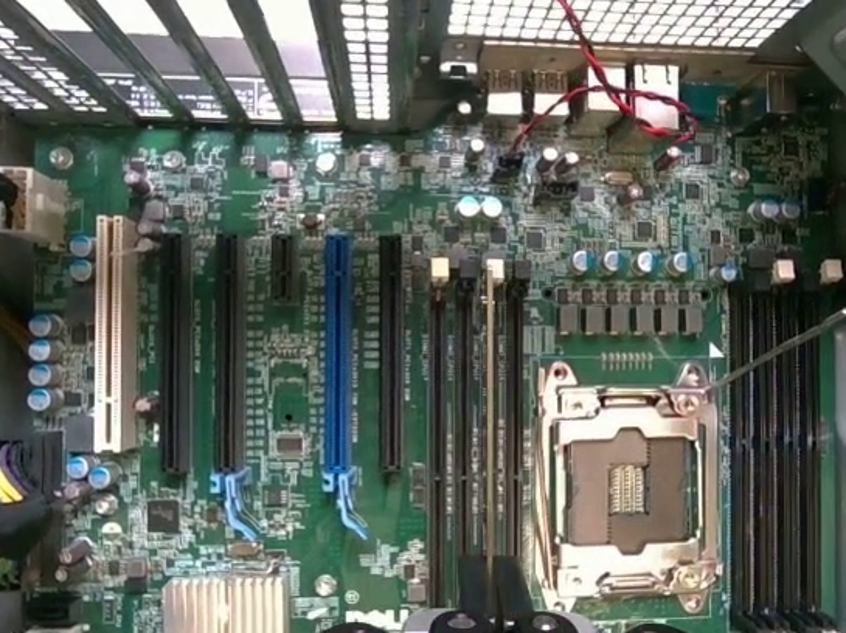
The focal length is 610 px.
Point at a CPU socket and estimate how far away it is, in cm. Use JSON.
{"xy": [632, 492], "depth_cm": 24.9}
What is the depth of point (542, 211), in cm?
25.0
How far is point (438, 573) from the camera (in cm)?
23.9
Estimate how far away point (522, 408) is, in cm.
24.3
